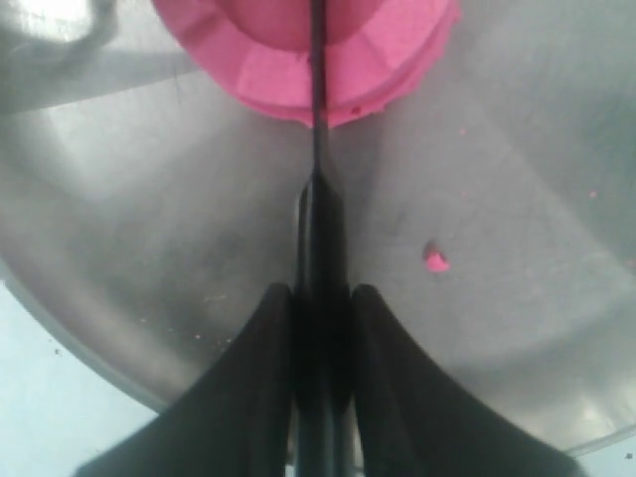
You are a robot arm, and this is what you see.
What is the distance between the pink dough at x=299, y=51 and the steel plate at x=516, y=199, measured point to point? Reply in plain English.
Taking depth into account, the pink dough at x=299, y=51 and the steel plate at x=516, y=199 are 7.1 centimetres apart.
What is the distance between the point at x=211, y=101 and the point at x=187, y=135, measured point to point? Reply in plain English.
Taking depth into account, the point at x=211, y=101 and the point at x=187, y=135 are 1.2 centimetres apart.
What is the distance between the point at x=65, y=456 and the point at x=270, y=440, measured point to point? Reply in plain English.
Taking depth into account, the point at x=65, y=456 and the point at x=270, y=440 are 14.2 centimetres apart.
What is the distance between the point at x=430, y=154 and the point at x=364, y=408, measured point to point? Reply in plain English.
Taking depth into account, the point at x=430, y=154 and the point at x=364, y=408 are 8.0 centimetres apart.
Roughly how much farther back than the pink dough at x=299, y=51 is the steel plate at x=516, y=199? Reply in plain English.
With the pink dough at x=299, y=51 set to zero depth, the steel plate at x=516, y=199 sits at 2.8 centimetres.
